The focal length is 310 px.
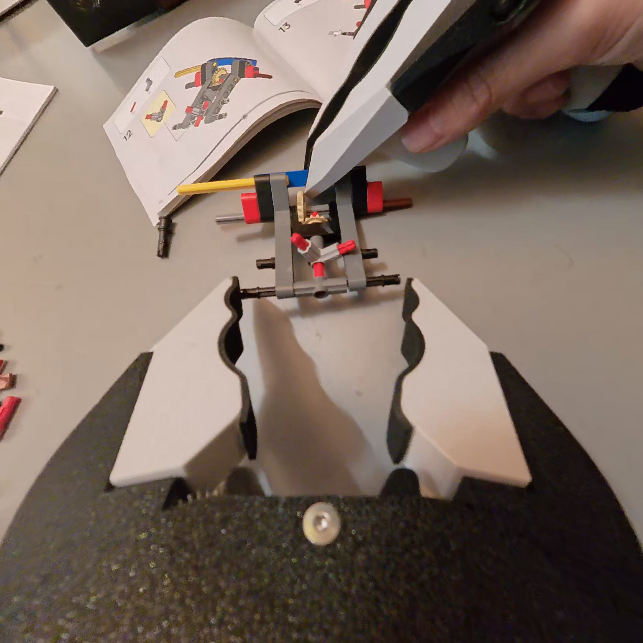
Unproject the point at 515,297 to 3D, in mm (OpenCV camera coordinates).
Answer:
(91, -12, 143)

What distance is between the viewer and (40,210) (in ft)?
0.68

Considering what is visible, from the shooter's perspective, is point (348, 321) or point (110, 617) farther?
point (348, 321)

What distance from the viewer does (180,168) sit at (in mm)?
183

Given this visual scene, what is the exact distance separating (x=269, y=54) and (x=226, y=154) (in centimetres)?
8.7

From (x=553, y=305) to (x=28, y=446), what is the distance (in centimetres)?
26.9

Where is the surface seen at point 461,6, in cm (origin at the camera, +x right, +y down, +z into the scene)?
(4.1, -9.2, 8.7)

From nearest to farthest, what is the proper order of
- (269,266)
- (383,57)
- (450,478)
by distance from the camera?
(450,478), (383,57), (269,266)

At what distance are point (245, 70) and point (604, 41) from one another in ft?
0.56

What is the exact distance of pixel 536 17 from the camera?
0.10 metres

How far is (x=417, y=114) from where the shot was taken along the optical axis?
12.3 cm

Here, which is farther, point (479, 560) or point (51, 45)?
point (51, 45)

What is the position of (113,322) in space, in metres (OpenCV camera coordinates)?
(-0.118, 0.000, 0.175)

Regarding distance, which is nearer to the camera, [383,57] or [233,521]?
[233,521]

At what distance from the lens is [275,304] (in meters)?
0.16

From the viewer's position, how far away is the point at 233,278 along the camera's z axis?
0.14 metres

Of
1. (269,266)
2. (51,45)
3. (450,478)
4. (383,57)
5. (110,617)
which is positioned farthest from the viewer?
(51,45)

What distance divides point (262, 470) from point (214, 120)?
0.19 m

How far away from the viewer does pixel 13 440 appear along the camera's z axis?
0.17 metres

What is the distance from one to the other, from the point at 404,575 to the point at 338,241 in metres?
0.14

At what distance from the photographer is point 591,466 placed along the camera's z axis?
63 millimetres

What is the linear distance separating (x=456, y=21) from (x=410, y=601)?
0.449ft

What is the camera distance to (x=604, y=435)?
0.12 m
